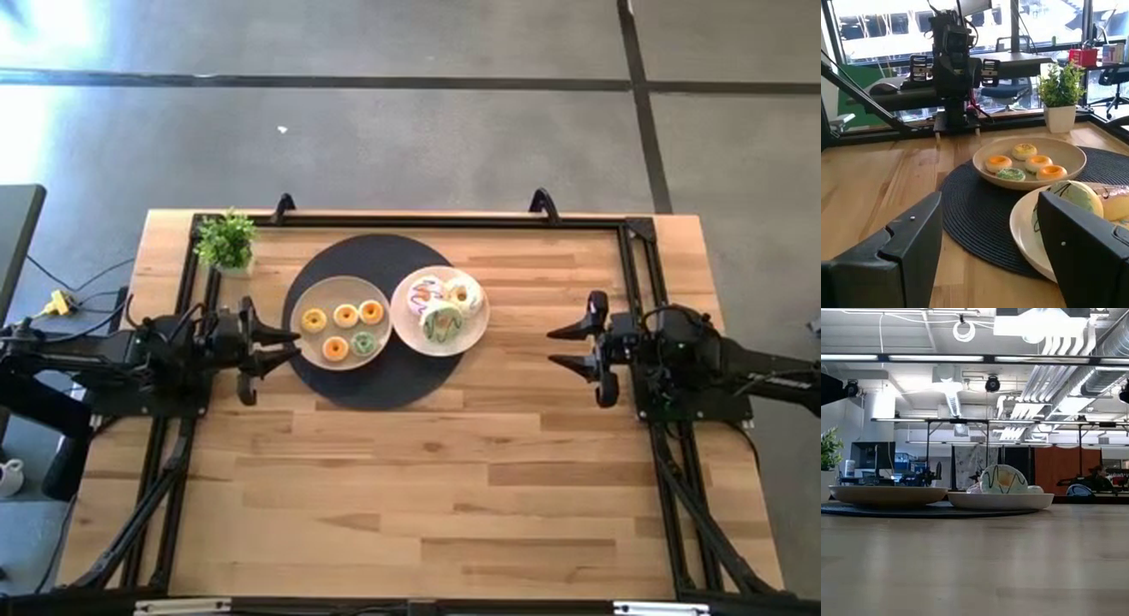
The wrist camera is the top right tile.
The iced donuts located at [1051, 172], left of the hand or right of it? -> right
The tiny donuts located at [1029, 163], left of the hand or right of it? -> right
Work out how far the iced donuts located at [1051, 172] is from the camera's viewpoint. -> 17.7 inches
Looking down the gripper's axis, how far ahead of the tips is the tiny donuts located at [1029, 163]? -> 14.3 inches
